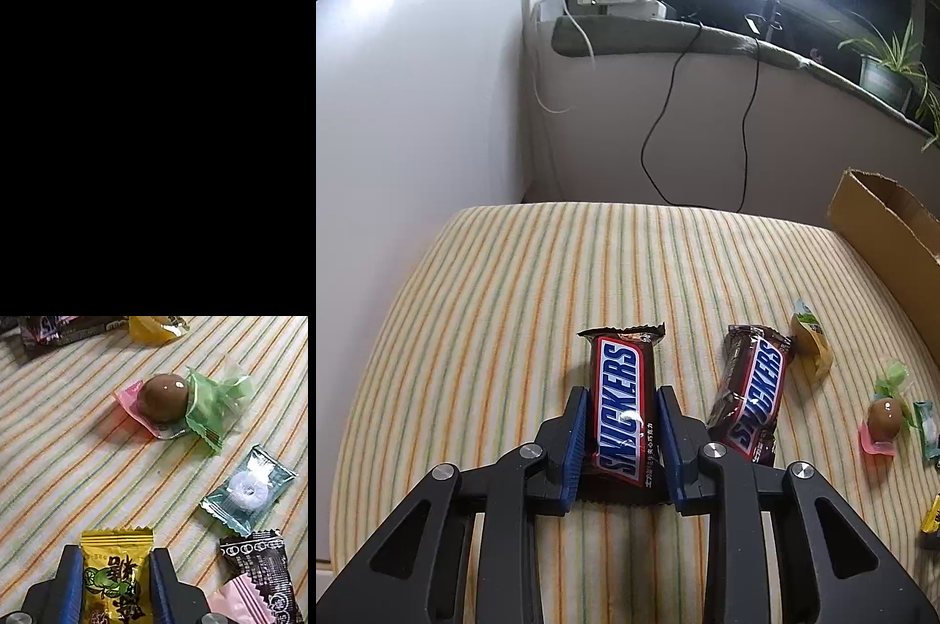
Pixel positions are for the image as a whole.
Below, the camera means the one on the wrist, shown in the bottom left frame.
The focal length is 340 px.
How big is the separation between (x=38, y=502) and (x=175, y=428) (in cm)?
7.3

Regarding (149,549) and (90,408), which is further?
(90,408)

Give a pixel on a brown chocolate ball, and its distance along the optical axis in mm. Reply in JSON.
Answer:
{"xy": [165, 396], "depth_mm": 161}

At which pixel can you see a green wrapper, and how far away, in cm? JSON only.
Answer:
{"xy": [214, 404], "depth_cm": 16.1}

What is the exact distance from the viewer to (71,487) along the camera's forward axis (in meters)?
0.149

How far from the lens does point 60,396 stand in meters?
0.181

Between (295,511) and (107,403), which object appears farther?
(107,403)

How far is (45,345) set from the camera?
204 mm

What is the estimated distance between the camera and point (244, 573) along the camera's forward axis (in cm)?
12.0

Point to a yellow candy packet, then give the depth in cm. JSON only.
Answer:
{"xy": [116, 589], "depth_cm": 11.1}

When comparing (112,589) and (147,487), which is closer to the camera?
(112,589)

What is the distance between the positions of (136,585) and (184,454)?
69 millimetres

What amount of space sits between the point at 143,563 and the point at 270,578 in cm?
4.9

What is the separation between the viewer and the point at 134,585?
0.370ft

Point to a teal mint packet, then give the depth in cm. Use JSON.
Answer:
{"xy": [250, 489], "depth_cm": 14.4}

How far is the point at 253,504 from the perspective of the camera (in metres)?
0.140

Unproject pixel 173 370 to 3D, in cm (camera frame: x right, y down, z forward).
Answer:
(1.2, -5.7, 18.9)

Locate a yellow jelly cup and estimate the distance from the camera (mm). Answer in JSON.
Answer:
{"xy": [154, 316], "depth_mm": 197}

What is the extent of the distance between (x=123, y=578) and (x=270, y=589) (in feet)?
0.179

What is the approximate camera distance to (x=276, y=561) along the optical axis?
124 millimetres

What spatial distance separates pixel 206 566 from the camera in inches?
5.13

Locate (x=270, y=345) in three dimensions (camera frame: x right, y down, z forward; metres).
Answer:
(0.078, -0.080, 0.202)
